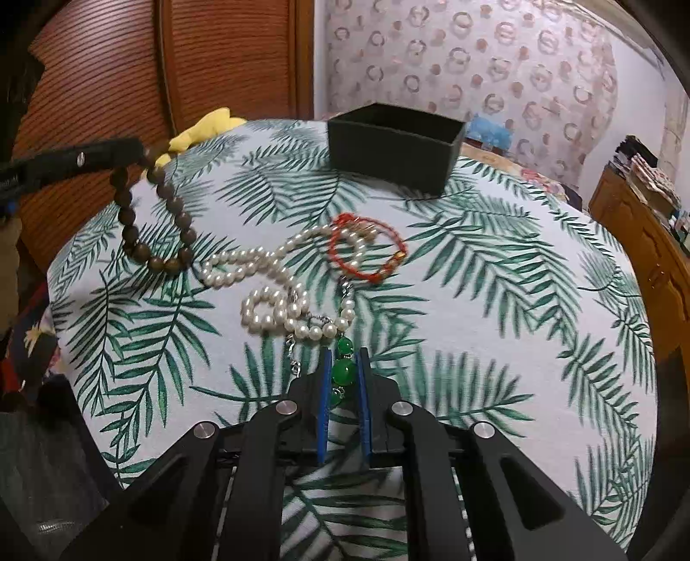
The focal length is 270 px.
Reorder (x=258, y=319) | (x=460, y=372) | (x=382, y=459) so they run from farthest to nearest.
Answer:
(x=258, y=319)
(x=460, y=372)
(x=382, y=459)

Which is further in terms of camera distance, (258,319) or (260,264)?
(260,264)

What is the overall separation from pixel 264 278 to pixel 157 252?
0.381 feet

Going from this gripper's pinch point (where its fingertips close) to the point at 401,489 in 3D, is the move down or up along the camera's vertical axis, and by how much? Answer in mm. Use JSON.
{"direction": "down", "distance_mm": 53}

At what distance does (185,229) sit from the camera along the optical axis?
6.19 inches

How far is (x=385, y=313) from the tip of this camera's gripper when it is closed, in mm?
42

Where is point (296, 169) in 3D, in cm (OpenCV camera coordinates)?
(-5.2, -13.5, 27.3)

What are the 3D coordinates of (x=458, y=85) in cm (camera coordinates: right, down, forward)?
(84.4, -150.8, 137.5)

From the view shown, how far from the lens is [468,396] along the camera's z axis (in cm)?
12.1

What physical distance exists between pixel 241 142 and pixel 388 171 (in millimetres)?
262

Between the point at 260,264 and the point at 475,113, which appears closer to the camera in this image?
the point at 260,264

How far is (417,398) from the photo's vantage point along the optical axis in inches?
4.82

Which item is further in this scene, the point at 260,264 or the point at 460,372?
the point at 260,264

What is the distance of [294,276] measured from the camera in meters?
0.17

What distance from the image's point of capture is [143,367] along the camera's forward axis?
127 millimetres

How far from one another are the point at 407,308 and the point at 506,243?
0.402 feet

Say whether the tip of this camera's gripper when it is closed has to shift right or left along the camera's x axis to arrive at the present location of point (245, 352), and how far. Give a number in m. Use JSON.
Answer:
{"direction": "left", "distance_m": 0.056}

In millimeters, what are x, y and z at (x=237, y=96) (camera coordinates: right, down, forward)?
(-458, -845, 859)

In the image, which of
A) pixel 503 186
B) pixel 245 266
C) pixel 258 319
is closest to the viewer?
pixel 258 319

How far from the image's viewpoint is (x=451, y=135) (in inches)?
10.97

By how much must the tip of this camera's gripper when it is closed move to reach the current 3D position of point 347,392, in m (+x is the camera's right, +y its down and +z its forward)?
(0.001, 0.013, -0.006)

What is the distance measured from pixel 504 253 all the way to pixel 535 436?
0.473 feet

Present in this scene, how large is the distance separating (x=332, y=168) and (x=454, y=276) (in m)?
0.18

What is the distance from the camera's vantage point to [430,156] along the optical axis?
210 millimetres

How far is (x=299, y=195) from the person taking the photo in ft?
0.77

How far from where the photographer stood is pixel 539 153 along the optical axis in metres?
1.37

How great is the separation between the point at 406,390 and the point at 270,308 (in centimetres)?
9.1
